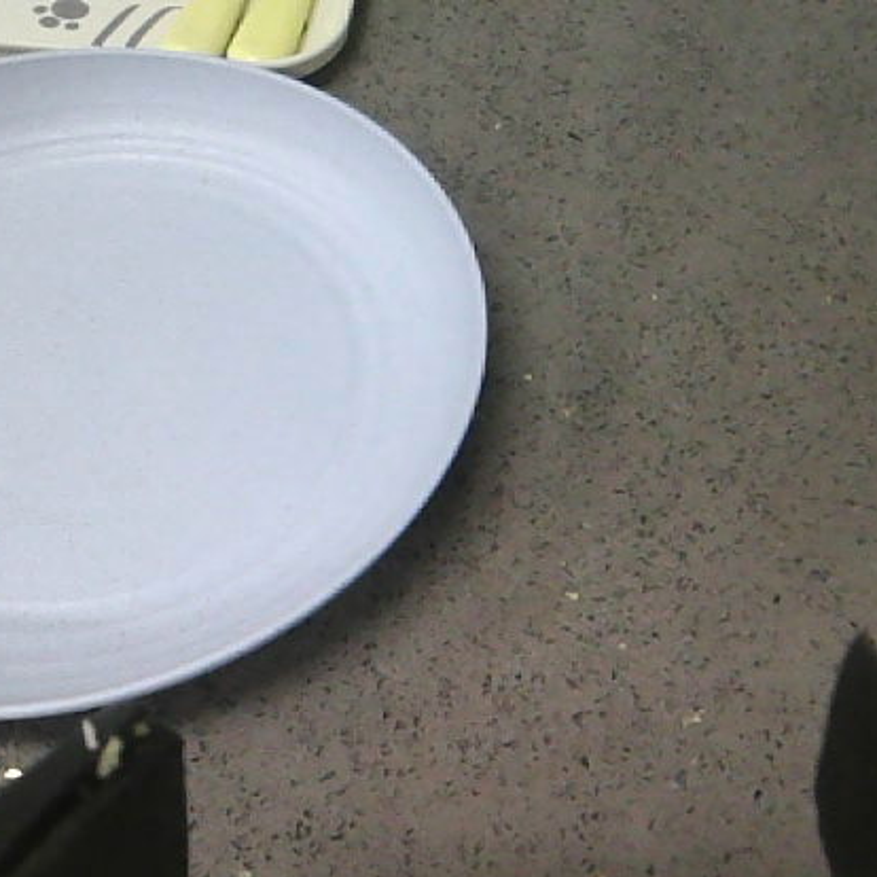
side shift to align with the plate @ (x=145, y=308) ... Left: 10.5 centimeters
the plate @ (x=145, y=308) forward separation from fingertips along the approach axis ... 21.8 centimeters
